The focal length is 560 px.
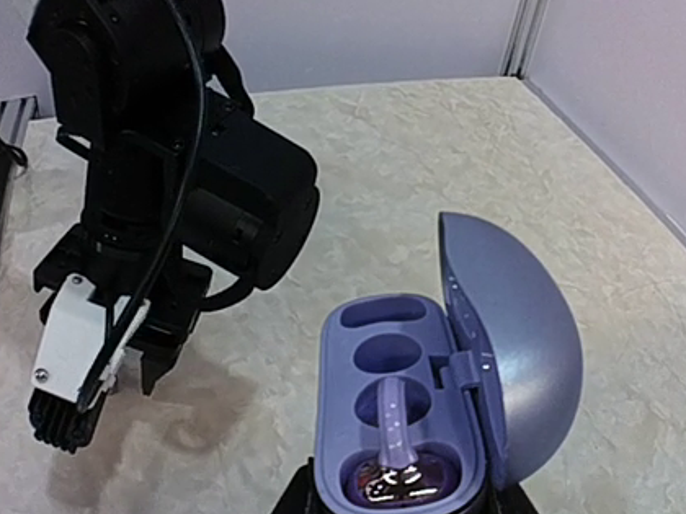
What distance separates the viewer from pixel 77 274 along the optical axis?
0.295 meters

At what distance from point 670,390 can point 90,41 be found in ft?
1.614

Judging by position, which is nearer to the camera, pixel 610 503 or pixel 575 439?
pixel 610 503

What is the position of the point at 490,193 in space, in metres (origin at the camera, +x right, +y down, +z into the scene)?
(0.161, -0.069, 0.591)

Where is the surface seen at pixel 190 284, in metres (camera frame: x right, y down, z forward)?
(-0.092, 0.018, 0.329)

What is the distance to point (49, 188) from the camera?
52.8 cm

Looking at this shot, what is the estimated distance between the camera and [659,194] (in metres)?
0.620

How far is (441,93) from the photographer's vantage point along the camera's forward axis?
0.736 meters

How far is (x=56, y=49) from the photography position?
8.21 inches

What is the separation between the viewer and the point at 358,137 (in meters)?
0.639

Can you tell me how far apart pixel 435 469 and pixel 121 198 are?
0.229 m

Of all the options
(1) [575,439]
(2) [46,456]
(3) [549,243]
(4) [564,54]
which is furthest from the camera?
(4) [564,54]

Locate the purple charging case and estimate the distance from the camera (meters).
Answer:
(402, 416), 0.087 meters

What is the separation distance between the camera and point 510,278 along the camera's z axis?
0.087 metres

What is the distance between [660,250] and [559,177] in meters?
0.152

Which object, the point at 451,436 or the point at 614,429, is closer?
the point at 451,436

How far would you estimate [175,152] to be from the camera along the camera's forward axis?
0.231 metres

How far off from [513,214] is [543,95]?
0.320 meters
